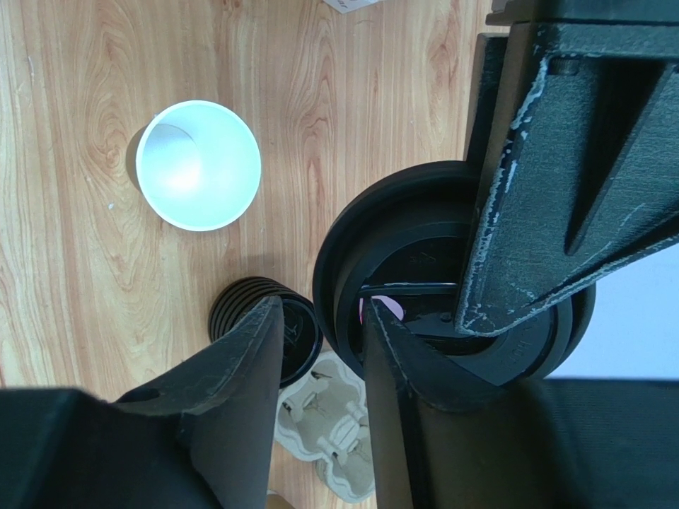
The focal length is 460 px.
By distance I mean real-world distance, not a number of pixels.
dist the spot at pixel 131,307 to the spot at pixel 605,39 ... 391 mm
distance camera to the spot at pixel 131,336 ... 392 mm
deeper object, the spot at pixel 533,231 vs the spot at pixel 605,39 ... The spot at pixel 533,231
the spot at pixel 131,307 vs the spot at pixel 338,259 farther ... The spot at pixel 131,307
